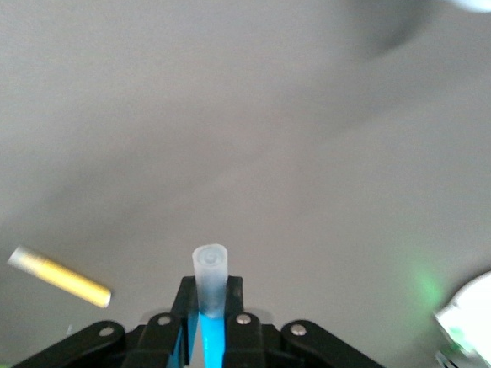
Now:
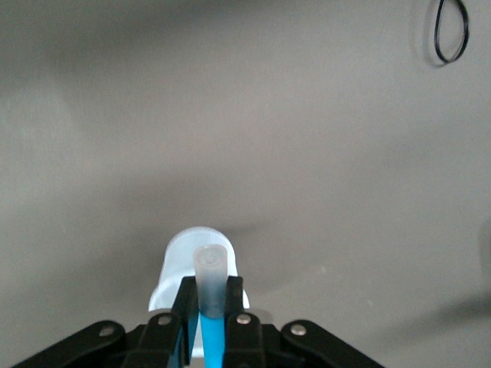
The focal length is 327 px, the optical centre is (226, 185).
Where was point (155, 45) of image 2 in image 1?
out of view
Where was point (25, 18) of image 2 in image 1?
out of view
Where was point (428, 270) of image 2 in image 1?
out of view
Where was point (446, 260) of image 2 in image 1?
out of view
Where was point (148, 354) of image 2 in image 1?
on the gripper
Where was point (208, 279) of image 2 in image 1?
moved
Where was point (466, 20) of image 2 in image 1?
out of view
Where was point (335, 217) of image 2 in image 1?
out of view
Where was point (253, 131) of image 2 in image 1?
out of view
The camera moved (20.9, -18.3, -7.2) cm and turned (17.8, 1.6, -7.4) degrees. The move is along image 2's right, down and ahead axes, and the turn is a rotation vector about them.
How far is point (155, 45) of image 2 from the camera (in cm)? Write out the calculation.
Match in image 1: out of view, so can't triangulate
Depth ≈ 32.1 cm
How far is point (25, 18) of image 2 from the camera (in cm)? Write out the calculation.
Match in image 1: out of view, so can't triangulate
Depth ≈ 30.4 cm
